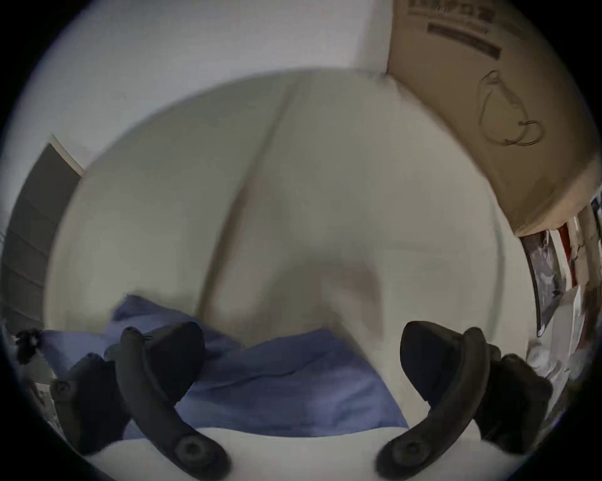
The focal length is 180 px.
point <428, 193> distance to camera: 5.4 in
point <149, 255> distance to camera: 5.1 in
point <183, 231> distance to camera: 5.4 in
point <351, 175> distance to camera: 5.8 in
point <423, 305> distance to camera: 4.0 in
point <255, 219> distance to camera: 5.3 in
